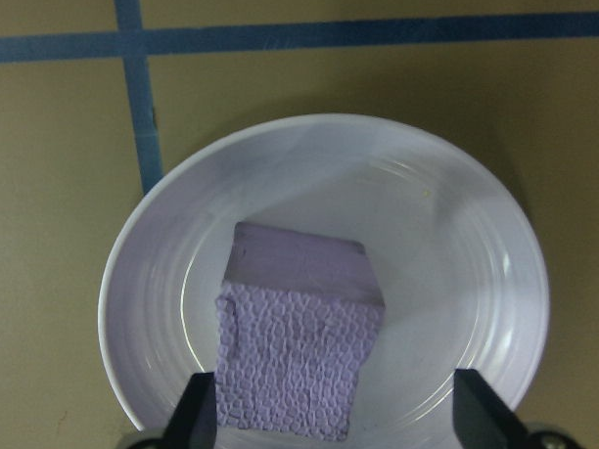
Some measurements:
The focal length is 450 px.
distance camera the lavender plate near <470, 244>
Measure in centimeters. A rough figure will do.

I'd estimate 21 cm.

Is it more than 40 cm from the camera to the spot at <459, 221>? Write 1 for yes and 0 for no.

0

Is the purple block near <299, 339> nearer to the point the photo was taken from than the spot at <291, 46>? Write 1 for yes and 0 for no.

1

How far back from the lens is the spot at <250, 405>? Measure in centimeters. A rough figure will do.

Around 16 cm.

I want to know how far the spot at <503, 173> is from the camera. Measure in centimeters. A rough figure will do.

Maybe 20 cm.

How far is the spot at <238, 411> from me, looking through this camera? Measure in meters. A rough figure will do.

0.16 m.

